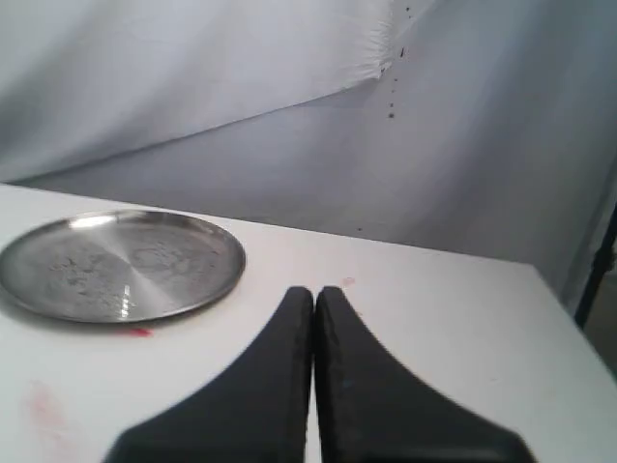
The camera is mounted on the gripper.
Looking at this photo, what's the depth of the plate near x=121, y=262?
Somewhere near 0.561 m.
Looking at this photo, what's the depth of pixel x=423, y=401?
Somewhere near 0.068 m.
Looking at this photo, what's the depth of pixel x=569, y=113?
Somewhere near 0.837 m.
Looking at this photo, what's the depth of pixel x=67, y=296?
Somewhere near 0.489 m.
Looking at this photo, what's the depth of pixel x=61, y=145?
Somewhere near 0.928 m.
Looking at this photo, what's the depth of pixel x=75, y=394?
Somewhere near 0.379 m.
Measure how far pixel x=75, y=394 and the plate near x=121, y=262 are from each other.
Roughly 0.206 m.
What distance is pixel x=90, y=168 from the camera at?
Close to 0.961 m.
